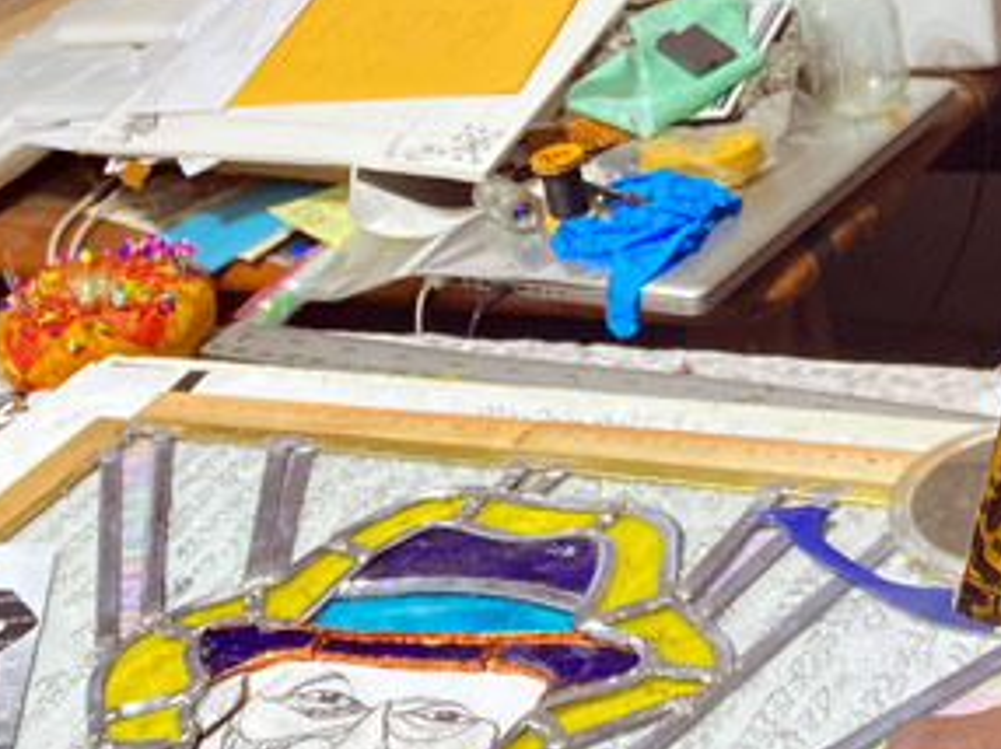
Distance of the blue rubber glove seen at column 642, row 236 from the lens (m)?
1.86 m
the depth at the purple glass piece seen at column 488, row 558 (m)?
1.41 m
